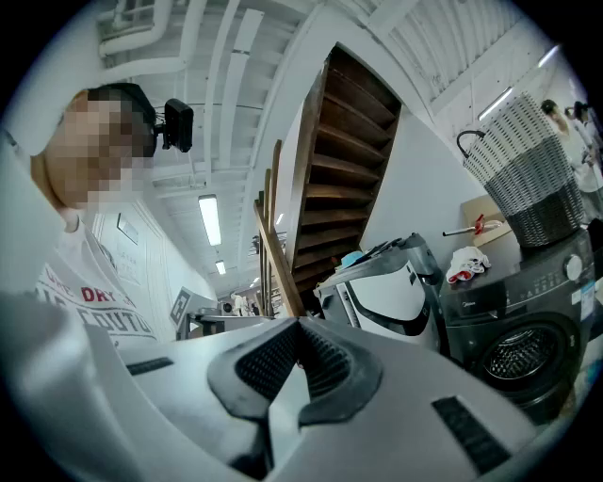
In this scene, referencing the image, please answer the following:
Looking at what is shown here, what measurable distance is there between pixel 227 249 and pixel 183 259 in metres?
1.102

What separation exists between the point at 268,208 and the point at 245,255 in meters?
2.343

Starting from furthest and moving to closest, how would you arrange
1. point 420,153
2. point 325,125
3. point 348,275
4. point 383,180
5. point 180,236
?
1. point 180,236
2. point 383,180
3. point 420,153
4. point 325,125
5. point 348,275

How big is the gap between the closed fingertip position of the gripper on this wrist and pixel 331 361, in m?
0.047

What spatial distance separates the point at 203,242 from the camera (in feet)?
8.269

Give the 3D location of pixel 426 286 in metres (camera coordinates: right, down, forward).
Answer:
(1.084, 0.376, 0.978)

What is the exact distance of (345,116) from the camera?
0.961 metres

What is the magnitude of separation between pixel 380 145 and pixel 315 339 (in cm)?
207.2

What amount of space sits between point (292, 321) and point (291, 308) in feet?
4.695

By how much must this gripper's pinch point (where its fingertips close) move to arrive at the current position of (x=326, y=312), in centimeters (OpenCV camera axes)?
(18.4, 44.3, 85.5)

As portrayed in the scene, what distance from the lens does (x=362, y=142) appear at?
1.234 meters

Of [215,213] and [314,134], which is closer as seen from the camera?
[314,134]

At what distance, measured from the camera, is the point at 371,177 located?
1.498 meters

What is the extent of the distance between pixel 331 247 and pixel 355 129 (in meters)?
1.416

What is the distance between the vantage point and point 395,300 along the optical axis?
64.2 cm

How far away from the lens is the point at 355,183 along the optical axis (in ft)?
4.939

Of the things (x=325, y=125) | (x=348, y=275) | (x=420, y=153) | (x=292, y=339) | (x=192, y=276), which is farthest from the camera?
(x=192, y=276)

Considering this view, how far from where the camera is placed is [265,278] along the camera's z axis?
2.211 meters

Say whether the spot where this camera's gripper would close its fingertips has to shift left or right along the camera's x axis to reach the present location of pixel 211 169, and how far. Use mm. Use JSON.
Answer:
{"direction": "left", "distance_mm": 849}

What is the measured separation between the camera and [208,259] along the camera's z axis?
3.164 metres

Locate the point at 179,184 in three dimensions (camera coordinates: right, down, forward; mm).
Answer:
(-1274, -621, 1145)

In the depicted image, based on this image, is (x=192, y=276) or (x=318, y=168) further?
(x=192, y=276)

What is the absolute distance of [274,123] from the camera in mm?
966

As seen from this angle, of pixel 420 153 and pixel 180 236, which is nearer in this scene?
pixel 420 153

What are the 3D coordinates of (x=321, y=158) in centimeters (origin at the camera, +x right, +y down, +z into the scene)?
(17.0, -73.1, 110.9)

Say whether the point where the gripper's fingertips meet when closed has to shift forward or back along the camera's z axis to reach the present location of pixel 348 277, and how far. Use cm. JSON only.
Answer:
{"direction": "forward", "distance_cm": 71.7}

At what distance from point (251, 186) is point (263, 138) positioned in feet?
2.035
